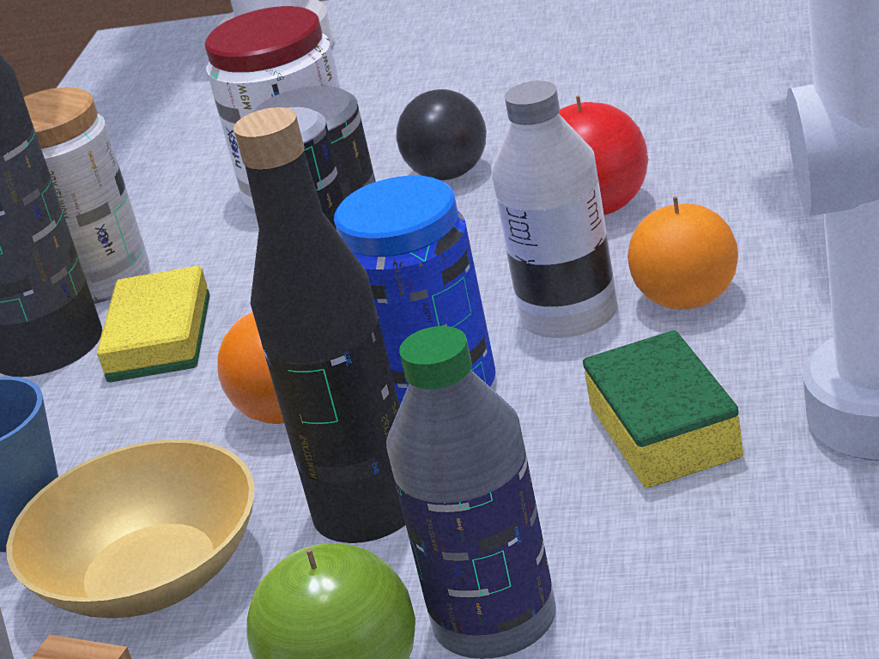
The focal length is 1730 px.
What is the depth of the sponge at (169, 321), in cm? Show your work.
Physical size ≈ 6.8 cm
Edge pixels: (102, 332), (206, 315)
Size in the image = √((206 − 102)² + (332 − 315)²) = 105 px
Depth = focal length × physical size ÷ size in the image = 1730 × 6.8 ÷ 105 = 112.0 cm
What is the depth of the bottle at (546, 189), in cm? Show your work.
Physical size ≈ 15.4 cm
Edge pixels: (529, 81), (571, 335)
Size in the image = √((571 − 529)² + (335 − 81)²) = 257 px
Depth = focal length × physical size ÷ size in the image = 1730 × 15.4 ÷ 257 = 103.7 cm
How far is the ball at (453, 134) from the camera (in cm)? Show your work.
Physical size ≈ 6.3 cm
Edge pixels: (397, 134), (486, 134)
Size in the image = 486 − 397 = 89 px
Depth = focal length × physical size ÷ size in the image = 1730 × 6.3 ÷ 89 = 122.5 cm
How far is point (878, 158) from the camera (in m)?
0.80
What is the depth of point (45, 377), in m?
1.11
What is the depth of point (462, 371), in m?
0.75
